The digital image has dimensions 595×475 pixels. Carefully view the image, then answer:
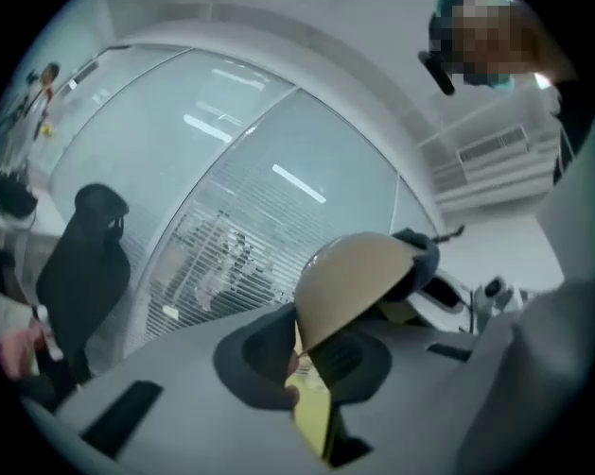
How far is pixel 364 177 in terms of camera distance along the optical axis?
35.44 inches

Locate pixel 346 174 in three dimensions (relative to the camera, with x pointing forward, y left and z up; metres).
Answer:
(0.831, -0.311, 0.400)

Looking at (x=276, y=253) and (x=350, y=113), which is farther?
(x=350, y=113)

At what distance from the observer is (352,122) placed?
36.95 inches

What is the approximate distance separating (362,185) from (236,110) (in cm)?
89.3

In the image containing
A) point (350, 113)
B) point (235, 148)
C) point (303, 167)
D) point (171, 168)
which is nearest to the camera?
point (171, 168)

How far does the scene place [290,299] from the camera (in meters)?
0.614

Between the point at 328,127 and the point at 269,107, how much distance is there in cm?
42.1

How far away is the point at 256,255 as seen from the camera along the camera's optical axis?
57.9 cm

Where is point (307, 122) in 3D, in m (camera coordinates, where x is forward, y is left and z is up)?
(0.766, -0.068, 0.741)

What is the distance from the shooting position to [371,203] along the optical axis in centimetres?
89.1

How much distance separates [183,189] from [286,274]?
1.832 ft

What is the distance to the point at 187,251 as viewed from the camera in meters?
0.474

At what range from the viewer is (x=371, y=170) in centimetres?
94.4

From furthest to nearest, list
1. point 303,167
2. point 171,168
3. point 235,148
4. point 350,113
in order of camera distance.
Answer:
point 350,113 > point 303,167 > point 235,148 > point 171,168

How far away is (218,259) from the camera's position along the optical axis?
0.520 meters

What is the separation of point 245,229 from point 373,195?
0.858m

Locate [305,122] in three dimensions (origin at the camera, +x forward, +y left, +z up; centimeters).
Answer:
(75.8, -4.9, 73.3)

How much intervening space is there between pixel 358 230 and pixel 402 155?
124.1 cm

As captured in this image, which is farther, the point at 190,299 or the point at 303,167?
the point at 303,167

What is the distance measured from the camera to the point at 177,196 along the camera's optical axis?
0.453m

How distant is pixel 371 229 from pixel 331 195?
354 millimetres

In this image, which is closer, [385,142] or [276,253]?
[276,253]
